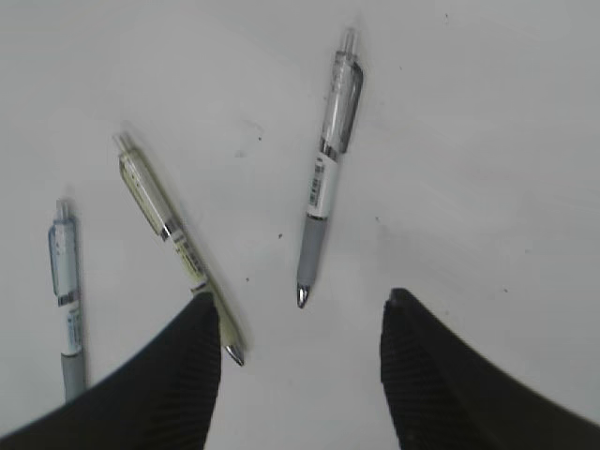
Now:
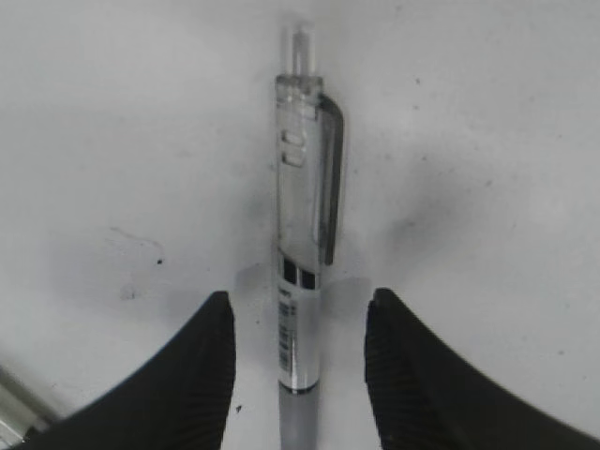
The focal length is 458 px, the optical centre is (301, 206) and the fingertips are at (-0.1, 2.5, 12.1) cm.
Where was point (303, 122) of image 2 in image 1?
[345, 73]
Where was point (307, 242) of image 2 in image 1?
[336, 135]
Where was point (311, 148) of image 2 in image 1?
[346, 86]
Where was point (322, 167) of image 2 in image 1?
[350, 99]
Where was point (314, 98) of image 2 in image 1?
[351, 63]
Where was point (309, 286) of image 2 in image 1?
[333, 158]
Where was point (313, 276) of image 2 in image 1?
[336, 154]
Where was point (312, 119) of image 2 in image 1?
[349, 73]
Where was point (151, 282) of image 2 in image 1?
[252, 149]
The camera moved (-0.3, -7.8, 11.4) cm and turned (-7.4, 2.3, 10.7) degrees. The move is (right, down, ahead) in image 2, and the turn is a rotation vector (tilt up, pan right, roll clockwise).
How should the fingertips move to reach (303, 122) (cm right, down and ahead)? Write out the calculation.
Match in image 1: (345, 73)
Lens distortion: small
Corrected for the turn = (345, 73) rotated by (7.4, -2.3, -10.7) degrees = (296, 2)
Disparity in y = 2 − 122 = -120 px
Pixels from centre = 2 − 206 = -204 px
Depth = (focal length × move down − pixels from centre × move ahead) / disparity = (458 × (-7.8) − (-204) × 11.4) / (-120) = (-3572.4 − (-2325.6)) / (-120) = -1246.8 / (-120) = 10.4 cm
Right of the camera = (x − centre x) × depth / focal length = (303 − 301) × 10.4 / 458 = 0.0 cm
Down from the camera = (y − centre y) × depth / focal length = (122 − 206) × 10.4 / 458 = -1.9 cm
Offset = (right, down, depth) − fingertips = (0.0, -1.9, 10.4) − (-0.1, 2.5, 12.1) = (0.1, -4.4, -1.7) cm
Is that point where the fingertips would close? no
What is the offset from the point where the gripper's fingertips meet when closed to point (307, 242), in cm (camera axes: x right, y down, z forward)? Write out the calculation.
Match in image 1: (336, 135)
Lens distortion: small
Corrected for the turn = (336, 135) rotated by (7.4, -2.3, -10.7) degrees = (299, 70)
Disparity in y = 70 − 242 = -172 px
Pixels from centre = 70 − 206 = -136 px
Depth = (focal length × move down − pixels from centre × move ahead) / disparity = (458 × (-7.8) − (-136) × 11.4) / (-172) = (-3572.4 − (-1550.4)) / (-172) = -2022 / (-172) = 11.8 cm
Right of the camera = (x − centre x) × depth / focal length = (307 − 301) × 11.8 / 458 = 0.2 cm
Down from the camera = (y − centre y) × depth / focal length = (242 − 206) × 11.8 / 458 = 0.9 cm
Offset = (right, down, depth) − fingertips = (0.2, 0.9, 11.8) − (-0.1, 2.5, 12.1) = (0.3, -1.6, -0.3) cm
Is that point where the fingertips would close? maybe
